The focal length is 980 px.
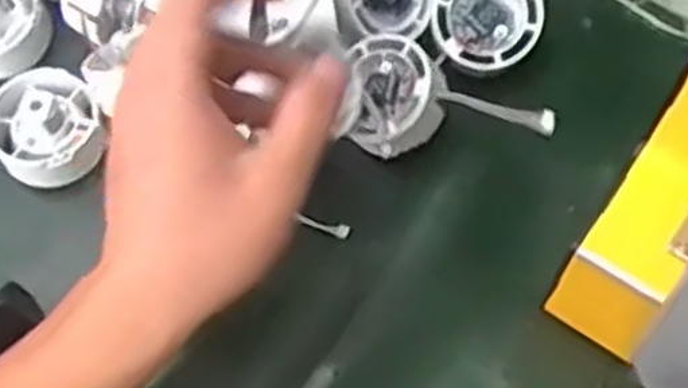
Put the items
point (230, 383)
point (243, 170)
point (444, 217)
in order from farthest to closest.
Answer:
point (444, 217) → point (230, 383) → point (243, 170)

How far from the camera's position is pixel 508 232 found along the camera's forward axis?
47.6 cm

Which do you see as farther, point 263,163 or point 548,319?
point 548,319

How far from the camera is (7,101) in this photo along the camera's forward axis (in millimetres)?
482

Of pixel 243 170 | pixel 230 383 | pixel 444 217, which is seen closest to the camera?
pixel 243 170

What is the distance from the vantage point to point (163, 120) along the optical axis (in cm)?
33.7

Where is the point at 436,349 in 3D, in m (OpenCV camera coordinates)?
(0.043, 0.071, 0.446)

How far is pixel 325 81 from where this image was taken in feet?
1.182

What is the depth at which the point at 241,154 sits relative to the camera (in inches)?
13.35

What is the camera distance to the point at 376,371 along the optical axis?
1.462 ft

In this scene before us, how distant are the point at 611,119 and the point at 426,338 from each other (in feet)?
0.492

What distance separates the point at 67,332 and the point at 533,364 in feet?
0.676

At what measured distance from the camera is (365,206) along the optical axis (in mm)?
478

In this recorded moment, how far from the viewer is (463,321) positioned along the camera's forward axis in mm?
457

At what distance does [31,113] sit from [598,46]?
290 mm

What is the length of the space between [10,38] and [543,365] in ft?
1.023

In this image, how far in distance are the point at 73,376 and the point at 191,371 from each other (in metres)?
0.104

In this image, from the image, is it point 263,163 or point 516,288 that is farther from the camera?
point 516,288

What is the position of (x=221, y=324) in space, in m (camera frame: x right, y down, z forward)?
(-0.056, 0.060, 0.446)

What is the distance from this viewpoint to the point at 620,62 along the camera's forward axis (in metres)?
0.514

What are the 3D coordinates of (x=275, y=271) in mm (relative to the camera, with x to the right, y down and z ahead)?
(-32, 36, 454)

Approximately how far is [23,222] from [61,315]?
0.137 meters
